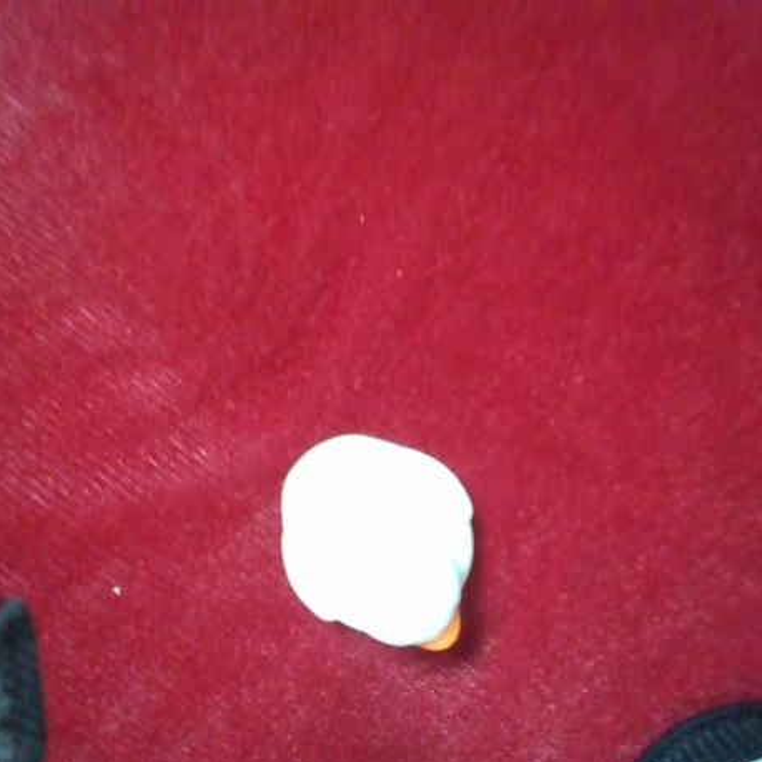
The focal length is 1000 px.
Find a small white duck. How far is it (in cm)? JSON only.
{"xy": [375, 561], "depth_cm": 22.2}
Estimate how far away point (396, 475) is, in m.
0.232
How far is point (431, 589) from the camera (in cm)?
21.9
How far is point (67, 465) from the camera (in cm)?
25.6
